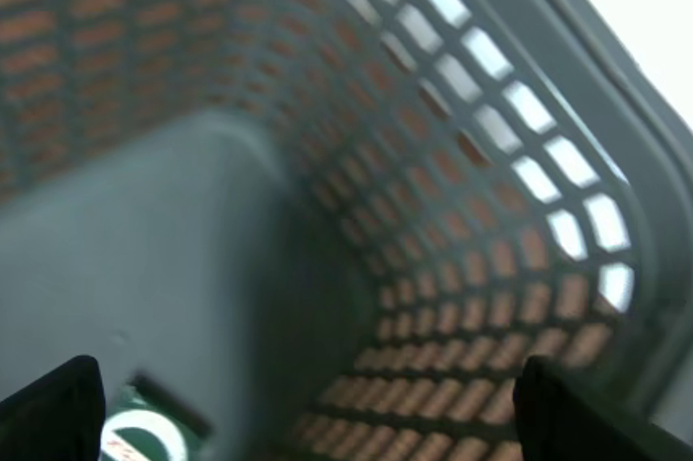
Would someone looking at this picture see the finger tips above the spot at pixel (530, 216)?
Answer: no
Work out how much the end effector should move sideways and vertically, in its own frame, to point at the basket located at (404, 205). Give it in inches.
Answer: right: 2.7, then down: 3.6
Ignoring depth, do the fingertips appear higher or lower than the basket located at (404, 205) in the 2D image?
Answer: lower
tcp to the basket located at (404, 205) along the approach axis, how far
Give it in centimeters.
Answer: 25.7
